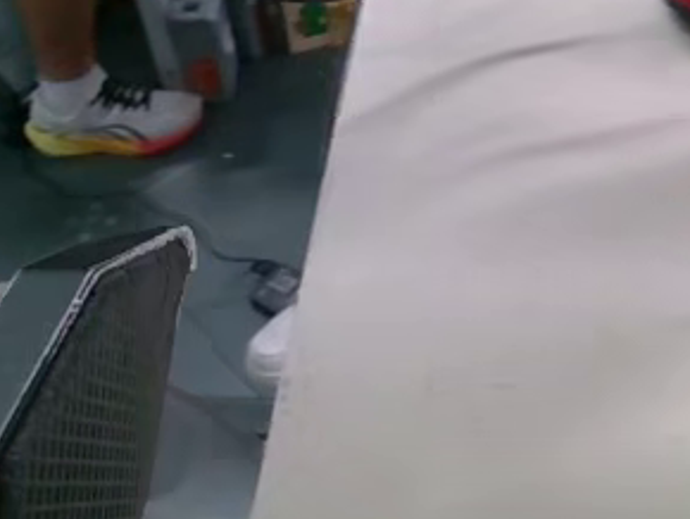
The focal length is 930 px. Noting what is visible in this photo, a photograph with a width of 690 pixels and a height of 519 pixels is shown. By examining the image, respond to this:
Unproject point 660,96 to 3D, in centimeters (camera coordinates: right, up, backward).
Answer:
(14.1, 7.3, -40.2)

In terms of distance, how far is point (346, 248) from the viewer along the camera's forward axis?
37.4 centimetres

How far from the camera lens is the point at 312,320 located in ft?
1.160

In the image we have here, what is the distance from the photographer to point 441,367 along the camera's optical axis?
1.086 feet

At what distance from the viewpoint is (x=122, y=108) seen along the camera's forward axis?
141.4 cm

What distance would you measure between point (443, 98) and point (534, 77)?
1.71 inches

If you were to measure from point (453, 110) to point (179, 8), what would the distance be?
1089mm

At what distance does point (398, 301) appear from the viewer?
1.159ft

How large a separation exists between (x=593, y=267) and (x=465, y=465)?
0.095 metres

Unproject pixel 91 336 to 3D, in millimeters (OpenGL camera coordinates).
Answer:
(-20, -6, -77)

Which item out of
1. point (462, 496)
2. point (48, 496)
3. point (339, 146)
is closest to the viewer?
point (48, 496)

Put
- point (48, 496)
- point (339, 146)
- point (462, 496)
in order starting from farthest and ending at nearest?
point (339, 146), point (462, 496), point (48, 496)

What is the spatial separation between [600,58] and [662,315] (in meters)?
0.150

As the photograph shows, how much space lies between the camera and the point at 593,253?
353mm

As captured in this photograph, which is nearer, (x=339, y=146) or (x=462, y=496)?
(x=462, y=496)

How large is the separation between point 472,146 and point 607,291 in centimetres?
9.6

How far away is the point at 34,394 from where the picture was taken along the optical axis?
2.69 inches

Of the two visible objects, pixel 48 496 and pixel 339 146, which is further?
pixel 339 146

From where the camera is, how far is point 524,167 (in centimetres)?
38.7

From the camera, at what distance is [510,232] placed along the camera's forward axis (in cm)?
36.6

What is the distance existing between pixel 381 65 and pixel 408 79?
0.056 ft

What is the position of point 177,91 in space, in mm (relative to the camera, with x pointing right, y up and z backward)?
(-258, 263, -1479)
